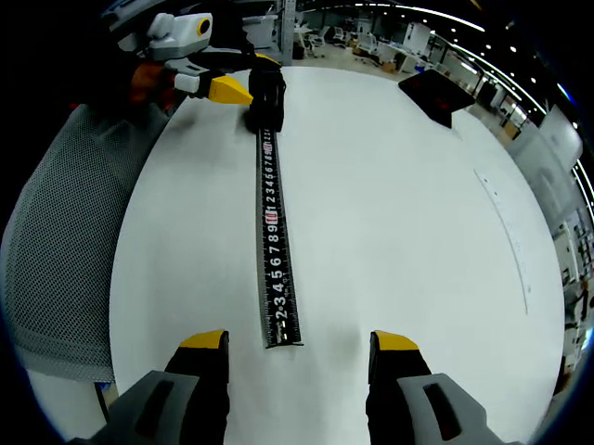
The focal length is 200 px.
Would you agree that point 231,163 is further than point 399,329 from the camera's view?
Yes

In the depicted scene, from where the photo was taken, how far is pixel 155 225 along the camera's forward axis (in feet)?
0.541

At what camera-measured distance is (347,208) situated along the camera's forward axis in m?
0.185

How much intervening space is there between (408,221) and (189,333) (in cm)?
23.0

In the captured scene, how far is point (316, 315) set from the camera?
0.140 metres

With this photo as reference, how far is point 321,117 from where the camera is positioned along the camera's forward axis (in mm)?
256

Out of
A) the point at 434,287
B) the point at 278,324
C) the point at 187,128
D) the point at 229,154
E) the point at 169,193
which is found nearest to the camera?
the point at 278,324

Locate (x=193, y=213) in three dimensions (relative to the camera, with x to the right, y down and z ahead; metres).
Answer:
(-0.103, -0.023, 0.173)

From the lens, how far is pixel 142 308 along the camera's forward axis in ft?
0.421

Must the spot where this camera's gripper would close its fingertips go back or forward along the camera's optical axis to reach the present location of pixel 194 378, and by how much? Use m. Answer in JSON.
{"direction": "back", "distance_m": 0.071}

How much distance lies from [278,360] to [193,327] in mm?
72

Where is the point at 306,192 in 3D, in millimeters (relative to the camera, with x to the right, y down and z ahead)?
(8, -43, 189)

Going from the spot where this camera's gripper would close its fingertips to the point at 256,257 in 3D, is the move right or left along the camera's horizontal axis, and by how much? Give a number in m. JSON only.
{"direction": "left", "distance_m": 0.038}

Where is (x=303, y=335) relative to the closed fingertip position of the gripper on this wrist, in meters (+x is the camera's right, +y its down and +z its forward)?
(-0.001, 0.011, 0.008)

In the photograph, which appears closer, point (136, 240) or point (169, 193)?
point (136, 240)

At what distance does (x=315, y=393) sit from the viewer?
113mm

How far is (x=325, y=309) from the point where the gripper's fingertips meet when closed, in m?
0.025

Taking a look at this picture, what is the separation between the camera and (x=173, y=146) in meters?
0.220

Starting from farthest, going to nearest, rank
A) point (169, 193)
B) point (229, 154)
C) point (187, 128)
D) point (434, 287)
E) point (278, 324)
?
point (187, 128) > point (229, 154) > point (169, 193) > point (434, 287) > point (278, 324)

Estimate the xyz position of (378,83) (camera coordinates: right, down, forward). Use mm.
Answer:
(211, -406, 373)

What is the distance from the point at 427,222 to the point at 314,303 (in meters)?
0.153

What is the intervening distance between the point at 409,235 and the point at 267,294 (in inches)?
5.75

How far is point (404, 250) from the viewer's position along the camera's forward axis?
6.64 inches

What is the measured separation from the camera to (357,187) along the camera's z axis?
0.645 ft

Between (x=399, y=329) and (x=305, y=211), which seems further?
(x=305, y=211)

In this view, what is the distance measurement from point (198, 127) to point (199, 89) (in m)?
0.122
